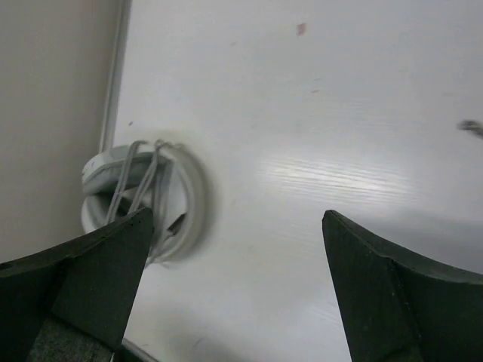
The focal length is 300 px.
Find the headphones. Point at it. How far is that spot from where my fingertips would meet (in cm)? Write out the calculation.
Where the fingertips would meet: pixel (236, 216), depth ≈ 14.9 cm
Headphones: pixel (141, 165), depth ≈ 43.5 cm
Ahead = object depth − fingertip depth = 43.5 − 14.9 = 28.6 cm
Right of the fingertips ≈ -15.1 cm
Down from the fingertips ≈ -3.9 cm
Straight-line distance = √(ahead² + right² + down²) = √(28.6² + (-15.1)² + (-3.9)²) = 32.6 cm
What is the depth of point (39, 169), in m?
0.54
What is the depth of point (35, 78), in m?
0.51
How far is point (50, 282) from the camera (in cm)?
7.3
